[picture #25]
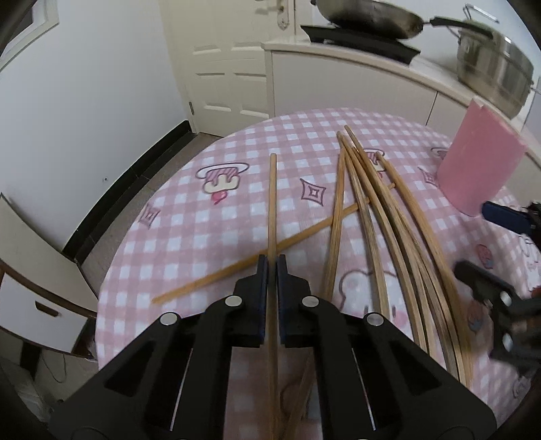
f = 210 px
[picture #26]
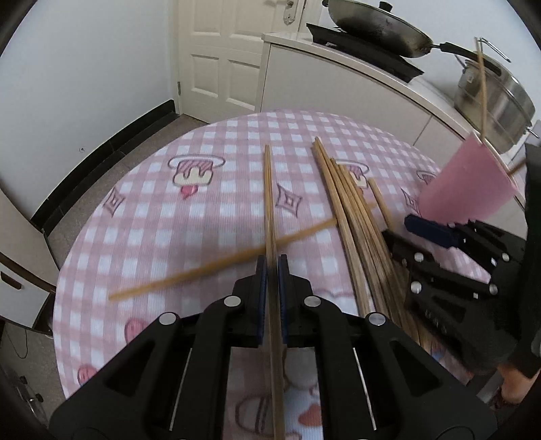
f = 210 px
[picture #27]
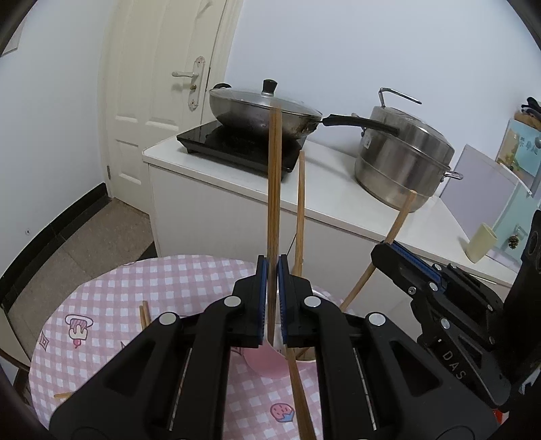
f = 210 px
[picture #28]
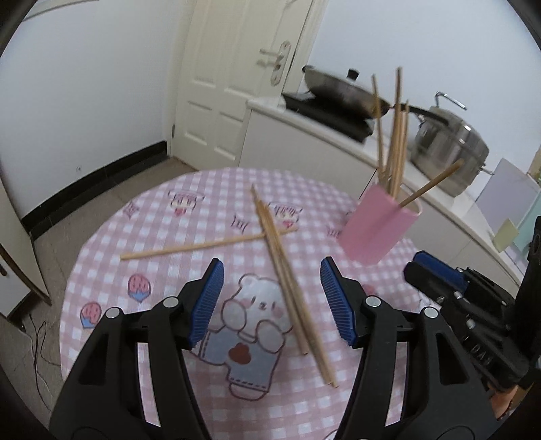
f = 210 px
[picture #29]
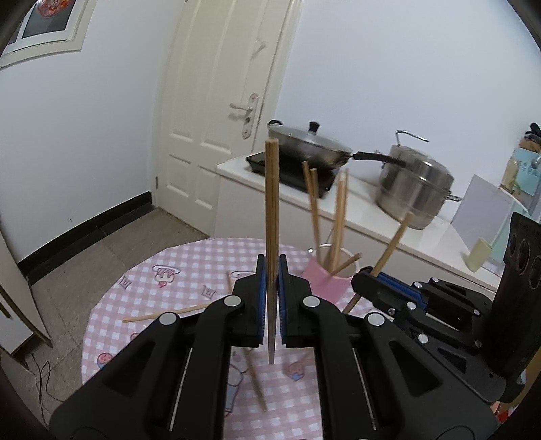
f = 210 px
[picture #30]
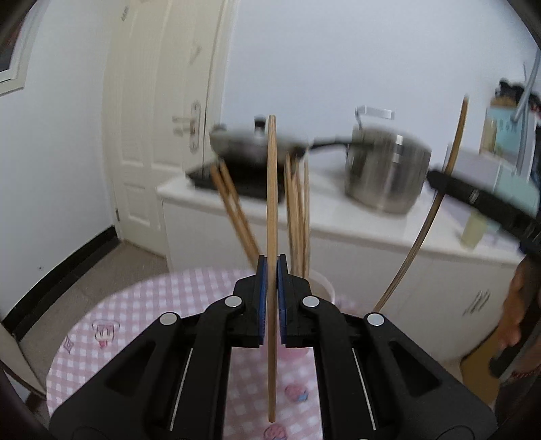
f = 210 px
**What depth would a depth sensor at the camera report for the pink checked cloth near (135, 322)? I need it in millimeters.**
232

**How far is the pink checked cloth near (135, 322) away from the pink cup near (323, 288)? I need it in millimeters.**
278

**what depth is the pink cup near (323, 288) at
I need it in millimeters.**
232

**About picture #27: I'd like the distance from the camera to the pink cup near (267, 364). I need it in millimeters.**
159

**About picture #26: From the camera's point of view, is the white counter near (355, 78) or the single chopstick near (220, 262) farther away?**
white counter

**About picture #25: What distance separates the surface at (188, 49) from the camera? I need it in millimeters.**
944

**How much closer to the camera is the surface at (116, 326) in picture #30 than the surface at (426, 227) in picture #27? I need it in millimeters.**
254

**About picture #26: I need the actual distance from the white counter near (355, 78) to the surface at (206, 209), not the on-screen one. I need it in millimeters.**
386

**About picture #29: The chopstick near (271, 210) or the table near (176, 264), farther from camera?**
table

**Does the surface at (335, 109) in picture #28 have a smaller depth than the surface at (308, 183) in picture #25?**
no

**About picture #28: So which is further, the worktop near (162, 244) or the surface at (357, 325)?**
worktop near (162, 244)

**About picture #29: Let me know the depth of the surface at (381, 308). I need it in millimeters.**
112

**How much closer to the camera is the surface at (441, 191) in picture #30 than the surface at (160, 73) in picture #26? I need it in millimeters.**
968

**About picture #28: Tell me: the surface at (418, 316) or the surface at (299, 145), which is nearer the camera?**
surface at (418, 316)

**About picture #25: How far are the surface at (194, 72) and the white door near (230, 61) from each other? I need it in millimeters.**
324

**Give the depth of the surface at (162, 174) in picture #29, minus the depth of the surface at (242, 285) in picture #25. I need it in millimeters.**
1388

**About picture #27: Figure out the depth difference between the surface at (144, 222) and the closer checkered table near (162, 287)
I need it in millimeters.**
970

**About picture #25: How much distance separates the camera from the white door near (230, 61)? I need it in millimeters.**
933

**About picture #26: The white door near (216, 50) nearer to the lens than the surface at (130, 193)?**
no

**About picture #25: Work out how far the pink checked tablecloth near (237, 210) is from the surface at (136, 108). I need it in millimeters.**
1376

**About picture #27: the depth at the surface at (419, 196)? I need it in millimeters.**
456

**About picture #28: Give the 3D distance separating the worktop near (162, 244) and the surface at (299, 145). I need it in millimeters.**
430

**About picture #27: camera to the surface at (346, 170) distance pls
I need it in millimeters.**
620

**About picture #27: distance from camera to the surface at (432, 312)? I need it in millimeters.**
67

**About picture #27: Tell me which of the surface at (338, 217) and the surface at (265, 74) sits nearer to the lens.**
surface at (338, 217)

